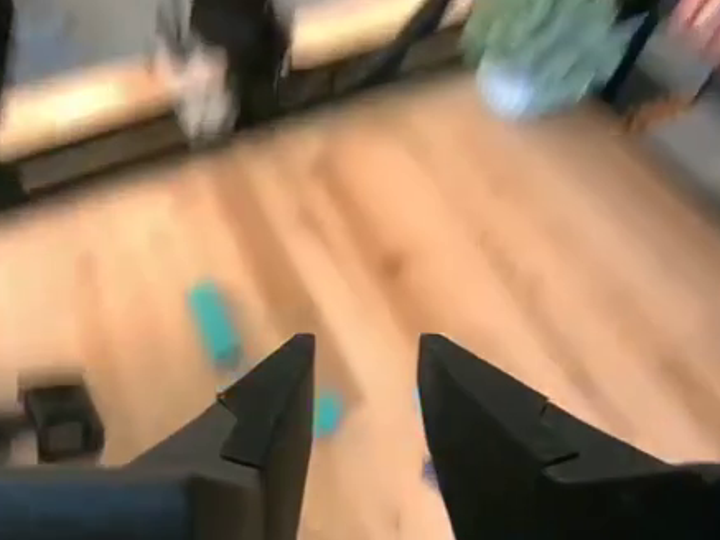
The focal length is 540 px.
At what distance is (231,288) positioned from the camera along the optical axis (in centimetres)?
50.5

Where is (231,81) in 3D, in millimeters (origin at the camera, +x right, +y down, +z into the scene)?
(-140, -204, 565)

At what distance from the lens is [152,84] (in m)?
0.641

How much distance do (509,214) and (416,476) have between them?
30.1 centimetres

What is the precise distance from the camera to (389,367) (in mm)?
479

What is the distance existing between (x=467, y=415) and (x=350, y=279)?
44.7 centimetres

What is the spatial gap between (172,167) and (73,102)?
6.36 inches

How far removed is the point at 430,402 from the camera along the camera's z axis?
0.315 ft

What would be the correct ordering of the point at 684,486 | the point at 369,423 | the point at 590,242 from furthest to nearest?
the point at 590,242 → the point at 369,423 → the point at 684,486

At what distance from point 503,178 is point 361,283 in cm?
22.2

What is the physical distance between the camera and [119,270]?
503 mm

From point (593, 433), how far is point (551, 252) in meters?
0.532

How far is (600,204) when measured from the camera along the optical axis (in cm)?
61.2

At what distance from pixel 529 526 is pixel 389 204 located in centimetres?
53.0

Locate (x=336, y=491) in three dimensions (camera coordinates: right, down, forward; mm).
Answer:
(-19, 174, 419)

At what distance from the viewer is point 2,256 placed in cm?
49.8

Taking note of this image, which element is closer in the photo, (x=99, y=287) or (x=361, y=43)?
(x=99, y=287)

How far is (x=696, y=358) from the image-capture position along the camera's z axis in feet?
1.698

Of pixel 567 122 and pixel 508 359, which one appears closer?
pixel 508 359

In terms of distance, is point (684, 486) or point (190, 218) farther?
point (190, 218)

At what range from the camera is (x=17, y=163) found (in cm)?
55.2

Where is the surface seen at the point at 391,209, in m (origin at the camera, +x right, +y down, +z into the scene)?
(0.032, -0.065, 0.580)

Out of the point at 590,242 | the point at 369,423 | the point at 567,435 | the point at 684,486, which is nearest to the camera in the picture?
the point at 684,486
